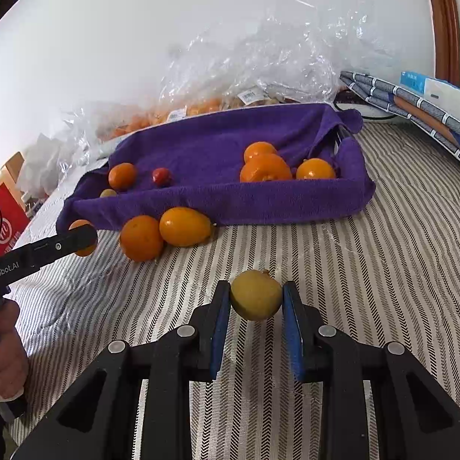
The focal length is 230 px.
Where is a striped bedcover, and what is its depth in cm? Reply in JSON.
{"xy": [401, 273], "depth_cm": 13.3}
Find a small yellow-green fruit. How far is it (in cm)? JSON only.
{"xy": [256, 295], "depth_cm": 10.5}
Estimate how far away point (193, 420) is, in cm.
8.9
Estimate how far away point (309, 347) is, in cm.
7.0
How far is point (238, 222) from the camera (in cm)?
18.6
